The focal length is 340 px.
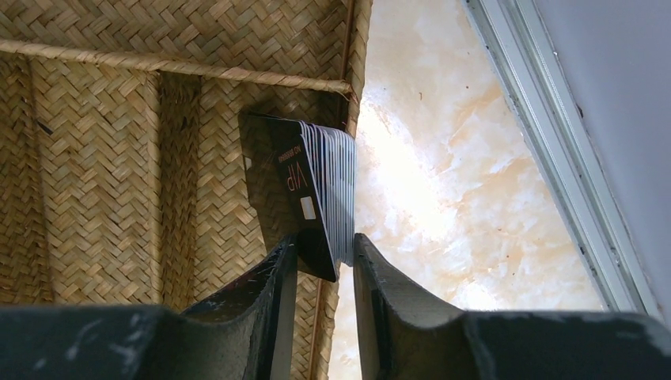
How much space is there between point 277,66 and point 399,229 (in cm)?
12.5

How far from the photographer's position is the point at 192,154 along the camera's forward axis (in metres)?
0.189

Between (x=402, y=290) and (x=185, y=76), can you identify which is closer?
(x=402, y=290)

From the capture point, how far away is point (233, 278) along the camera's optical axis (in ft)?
0.721

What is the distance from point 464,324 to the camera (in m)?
0.033

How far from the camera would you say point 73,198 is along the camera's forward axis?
0.196 m

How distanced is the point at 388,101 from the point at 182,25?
0.389 ft

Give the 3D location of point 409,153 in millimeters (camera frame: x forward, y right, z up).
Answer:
(213, 46, 24)

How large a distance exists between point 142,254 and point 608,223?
36.5 cm

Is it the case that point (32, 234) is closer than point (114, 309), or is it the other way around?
point (114, 309)

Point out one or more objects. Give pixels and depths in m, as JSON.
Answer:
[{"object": "black card", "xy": [305, 186], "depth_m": 0.135}]

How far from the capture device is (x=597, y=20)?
228mm

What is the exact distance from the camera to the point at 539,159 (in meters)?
0.241

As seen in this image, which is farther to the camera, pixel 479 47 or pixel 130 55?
pixel 479 47

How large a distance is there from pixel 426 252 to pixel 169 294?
161 millimetres

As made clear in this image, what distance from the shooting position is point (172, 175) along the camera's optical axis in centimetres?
17.3

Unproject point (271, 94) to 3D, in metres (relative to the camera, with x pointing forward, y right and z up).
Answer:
(0.186, -0.035, 0.053)

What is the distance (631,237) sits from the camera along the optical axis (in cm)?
29.9
